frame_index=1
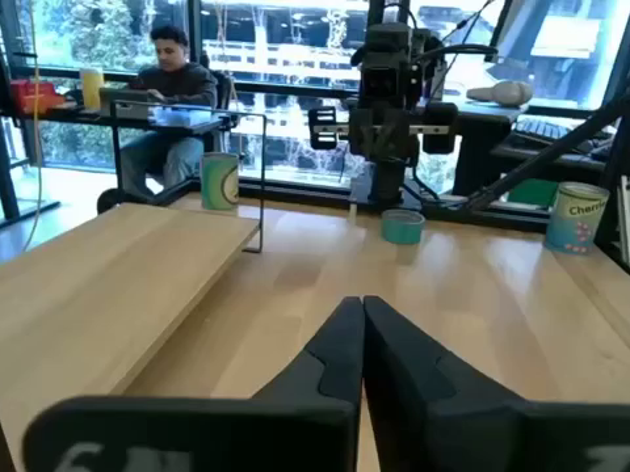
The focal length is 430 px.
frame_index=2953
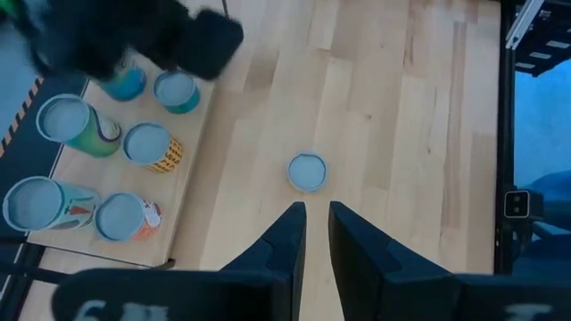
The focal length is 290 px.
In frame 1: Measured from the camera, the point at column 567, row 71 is 2446 millimeters away.
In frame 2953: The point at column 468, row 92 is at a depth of 544 millimeters.
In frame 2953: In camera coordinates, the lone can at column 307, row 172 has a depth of 468 millimeters.
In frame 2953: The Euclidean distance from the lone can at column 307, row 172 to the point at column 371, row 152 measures 127 millimeters.
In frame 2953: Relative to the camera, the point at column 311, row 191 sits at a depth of 459 millimeters.
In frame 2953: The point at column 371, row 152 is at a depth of 507 millimeters.
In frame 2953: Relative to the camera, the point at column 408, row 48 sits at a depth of 558 millimeters.
